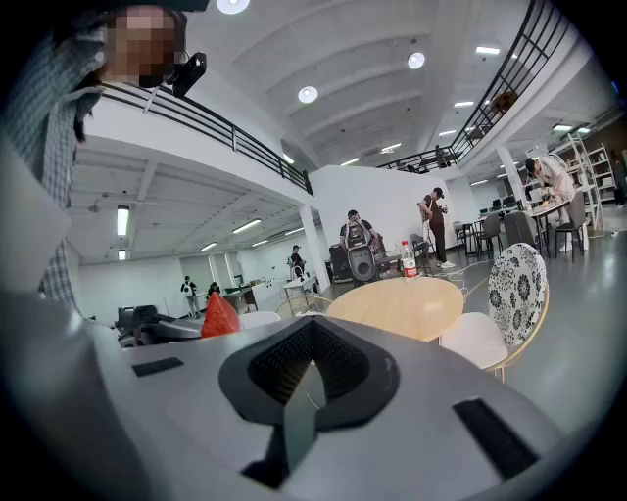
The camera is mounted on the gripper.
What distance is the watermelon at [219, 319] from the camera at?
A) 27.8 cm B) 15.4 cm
B
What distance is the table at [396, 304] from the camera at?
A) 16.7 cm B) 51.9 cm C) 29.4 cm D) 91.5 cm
B
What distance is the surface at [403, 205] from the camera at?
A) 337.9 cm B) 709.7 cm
A
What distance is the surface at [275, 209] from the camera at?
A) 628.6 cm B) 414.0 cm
B
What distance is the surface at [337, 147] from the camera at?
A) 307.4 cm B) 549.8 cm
B
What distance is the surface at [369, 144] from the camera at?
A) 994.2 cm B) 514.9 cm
B
